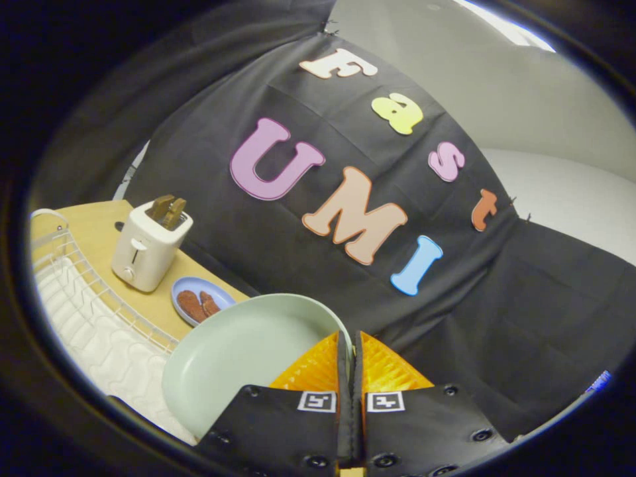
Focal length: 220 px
- sensor-to-point x=274, y=113 distance: 0.707 meters
- point x=409, y=183 depth: 0.847 meters
- point x=194, y=269 z distance from camera: 0.623 meters
- distance camera to point x=517, y=345: 0.596 meters
- deeper of point x=493, y=126 and point x=307, y=124: point x=493, y=126
- 3D distance between point x=194, y=269 and point x=409, y=183: 0.908 meters
- dist point x=517, y=345 to point x=504, y=342: 0.088 meters
